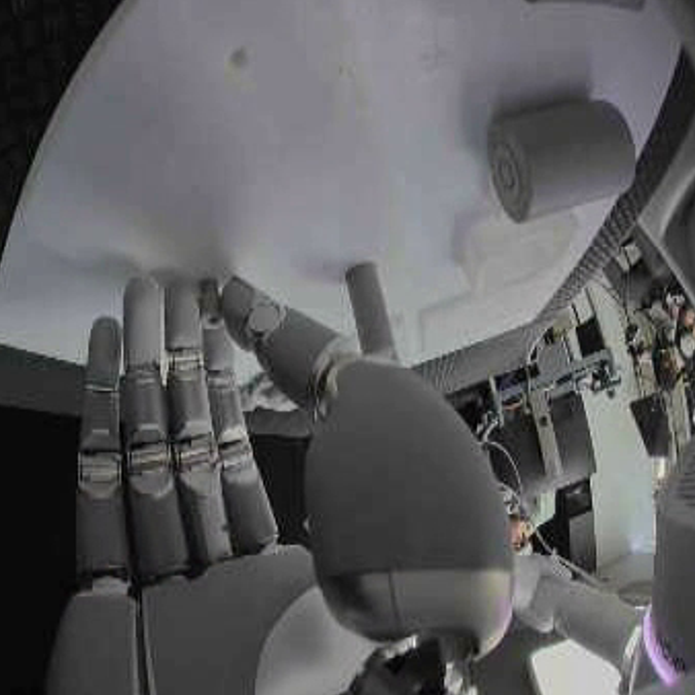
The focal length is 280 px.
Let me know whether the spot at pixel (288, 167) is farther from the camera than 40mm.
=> yep
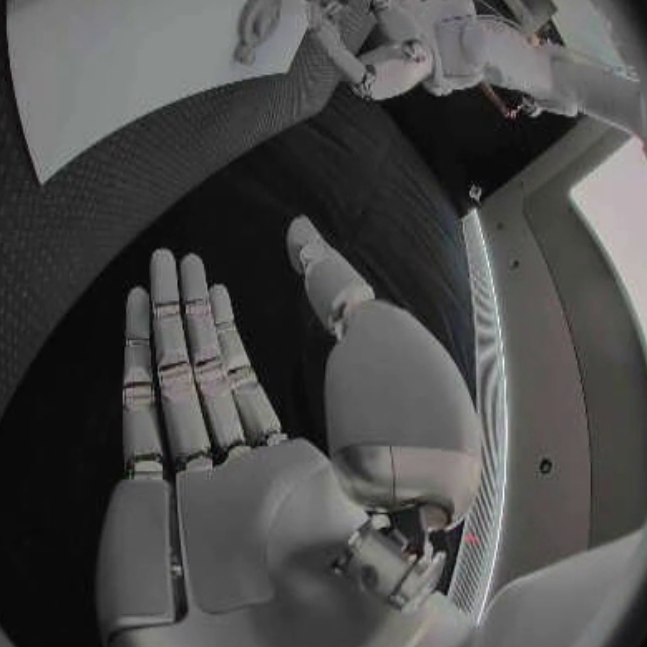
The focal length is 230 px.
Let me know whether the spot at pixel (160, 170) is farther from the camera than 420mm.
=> nope
